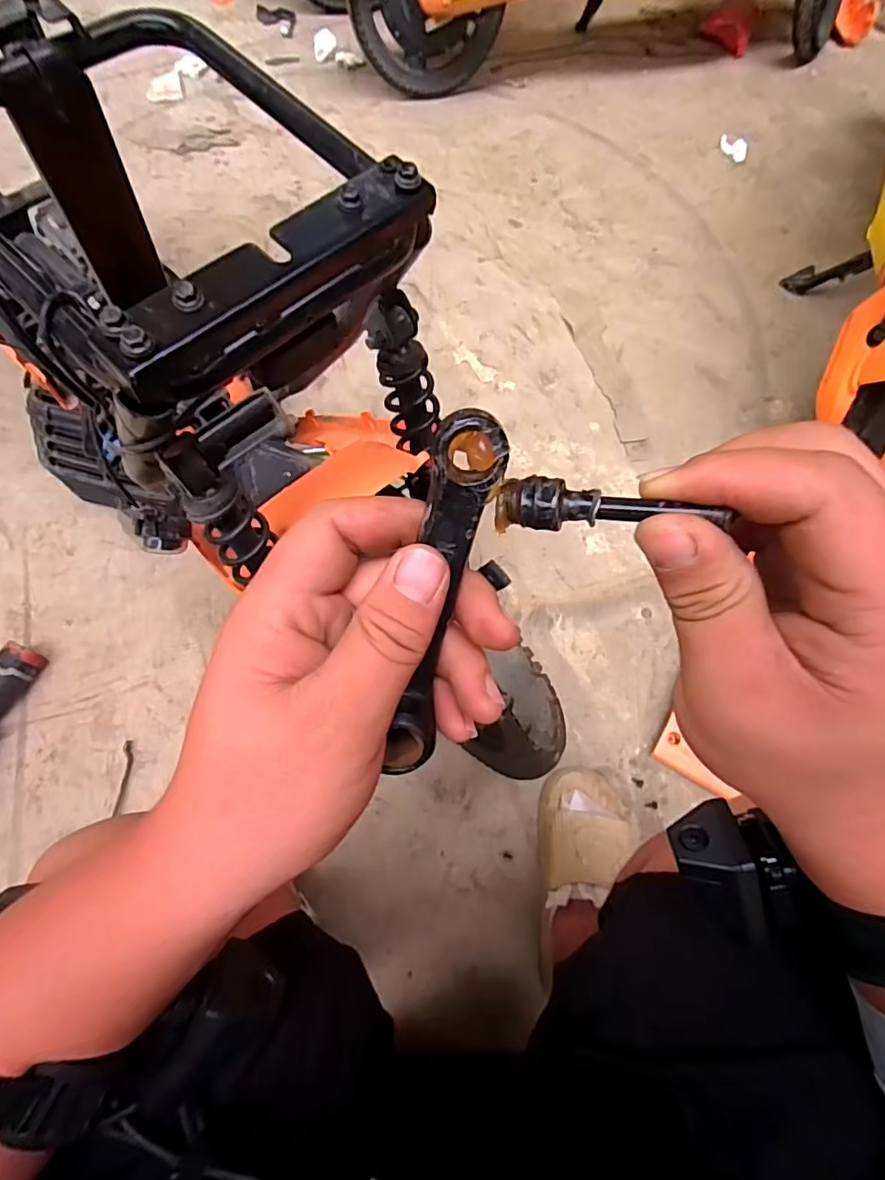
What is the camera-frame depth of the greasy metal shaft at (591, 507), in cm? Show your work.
Opposite edges: (495, 509), (732, 510)
True span across the line of sight ≈ 6.8 cm
Span in the image = √((732 − 495)² + (510 − 509)²) = 237 px
Focal length ≈ 560 px
Depth = focal length × true span / span in the image = 560 × 6.8 / 237 = 16.1 cm
